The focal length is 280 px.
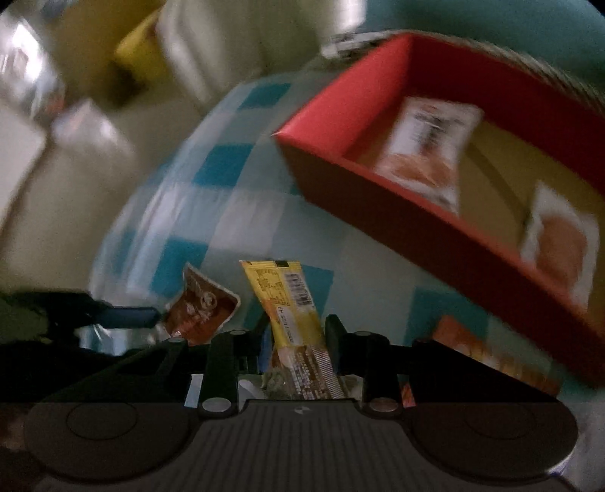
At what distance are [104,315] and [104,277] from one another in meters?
0.117

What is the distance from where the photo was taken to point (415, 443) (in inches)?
1.60

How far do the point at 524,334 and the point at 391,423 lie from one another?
152 mm

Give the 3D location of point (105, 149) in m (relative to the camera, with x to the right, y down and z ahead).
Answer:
(-1.078, -0.577, 1.201)

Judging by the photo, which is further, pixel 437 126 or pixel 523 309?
pixel 437 126

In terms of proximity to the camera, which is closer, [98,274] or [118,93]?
[98,274]

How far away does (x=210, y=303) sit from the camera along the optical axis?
0.668 ft

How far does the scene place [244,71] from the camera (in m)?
0.353

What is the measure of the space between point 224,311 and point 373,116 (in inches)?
8.15

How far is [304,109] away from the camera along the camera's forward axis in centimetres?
16.8

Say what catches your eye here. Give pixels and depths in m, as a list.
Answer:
- red box (416, 227): 0.142 m
- yellow snack packet (287, 299): 0.143 m

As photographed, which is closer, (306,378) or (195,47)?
(306,378)

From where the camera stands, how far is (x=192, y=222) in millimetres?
246

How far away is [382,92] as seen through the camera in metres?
0.219

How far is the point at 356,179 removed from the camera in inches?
5.64

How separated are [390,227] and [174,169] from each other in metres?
0.243

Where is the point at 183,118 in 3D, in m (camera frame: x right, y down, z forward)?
(-0.458, -0.527, 0.938)

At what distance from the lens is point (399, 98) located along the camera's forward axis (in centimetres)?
23.7
